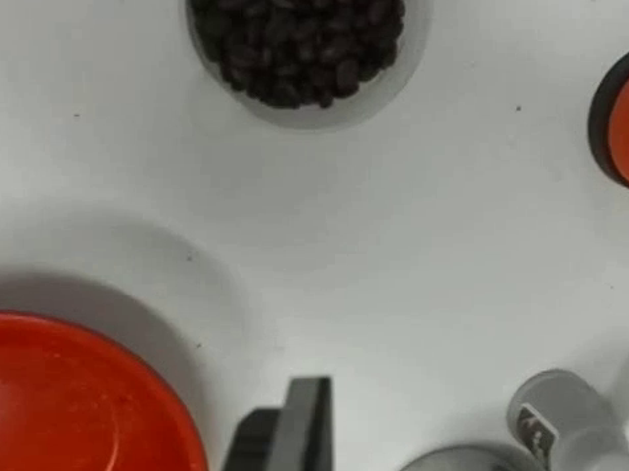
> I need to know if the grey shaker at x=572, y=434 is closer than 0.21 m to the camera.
No
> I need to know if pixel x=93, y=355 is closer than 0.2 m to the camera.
No
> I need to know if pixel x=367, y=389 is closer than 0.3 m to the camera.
No
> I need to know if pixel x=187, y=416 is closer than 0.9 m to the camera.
Yes
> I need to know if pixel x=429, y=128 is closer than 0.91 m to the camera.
Yes
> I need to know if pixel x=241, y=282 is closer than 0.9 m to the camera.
Yes
